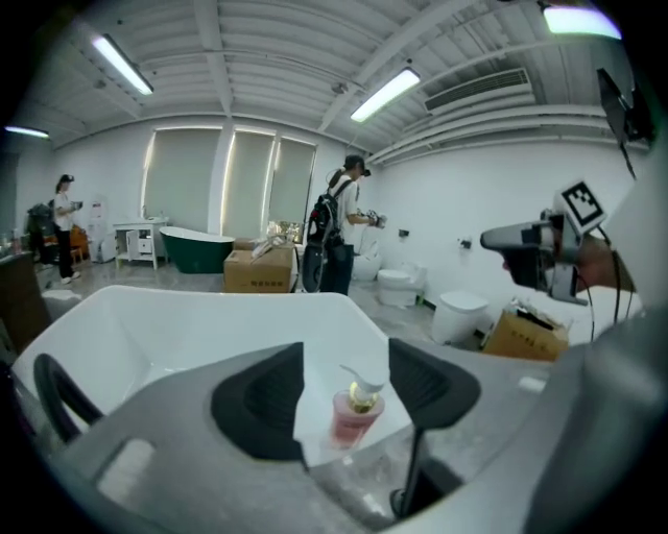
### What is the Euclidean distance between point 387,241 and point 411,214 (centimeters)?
74 centimeters

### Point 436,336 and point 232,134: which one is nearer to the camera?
Point 436,336

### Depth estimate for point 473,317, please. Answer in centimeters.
125 centimeters

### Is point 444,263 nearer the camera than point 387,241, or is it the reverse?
Point 444,263

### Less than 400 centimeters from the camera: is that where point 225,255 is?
Yes

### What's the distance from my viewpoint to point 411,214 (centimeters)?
259 centimeters

